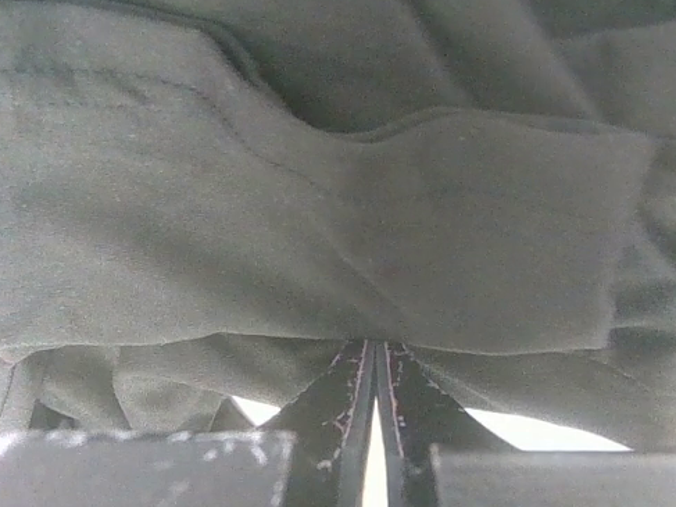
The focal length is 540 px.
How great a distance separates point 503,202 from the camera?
0.124 metres

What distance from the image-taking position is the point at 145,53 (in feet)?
0.397

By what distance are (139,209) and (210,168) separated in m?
0.022

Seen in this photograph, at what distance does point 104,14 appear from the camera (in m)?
0.121

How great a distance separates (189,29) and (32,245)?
0.233 ft

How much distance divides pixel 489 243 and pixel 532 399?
0.054 metres

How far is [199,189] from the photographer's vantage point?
0.441 ft

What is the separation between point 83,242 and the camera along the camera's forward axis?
0.468 ft

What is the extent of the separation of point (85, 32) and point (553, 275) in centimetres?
12.1

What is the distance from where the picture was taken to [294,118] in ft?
0.412

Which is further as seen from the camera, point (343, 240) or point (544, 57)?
point (343, 240)

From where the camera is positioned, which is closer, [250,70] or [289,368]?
[250,70]

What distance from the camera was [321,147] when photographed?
0.126 m

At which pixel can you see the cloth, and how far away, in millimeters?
(349, 210), 133 millimeters

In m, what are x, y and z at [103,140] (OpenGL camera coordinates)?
(-0.054, 0.026, -0.130)

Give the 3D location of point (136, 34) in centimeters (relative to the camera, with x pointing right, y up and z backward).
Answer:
(-4.3, 4.7, -12.0)

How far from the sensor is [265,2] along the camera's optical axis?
0.115 meters
